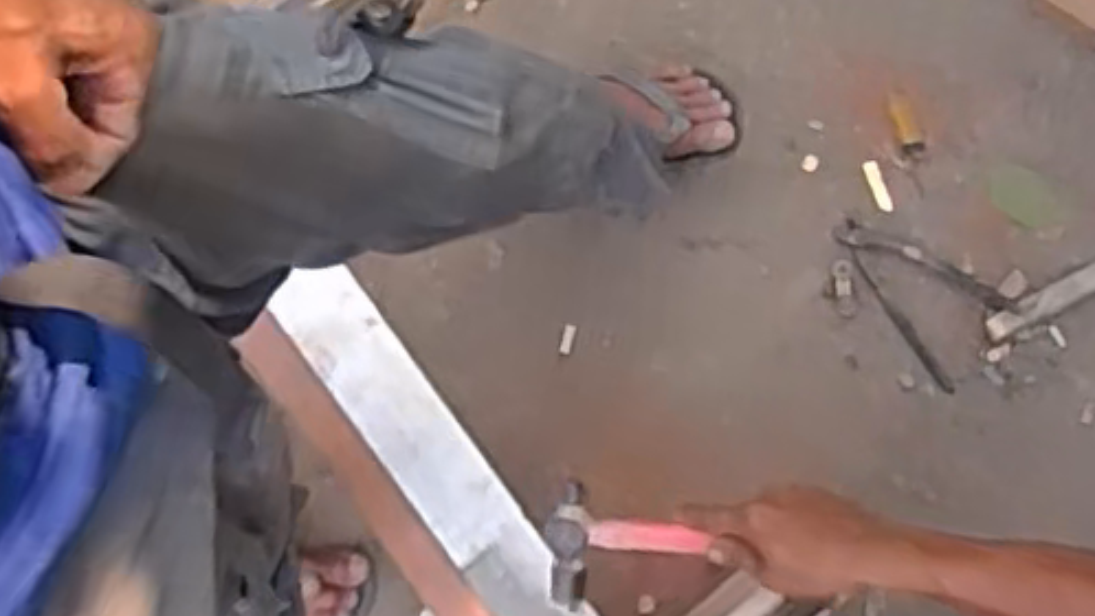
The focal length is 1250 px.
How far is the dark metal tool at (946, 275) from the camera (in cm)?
137.5
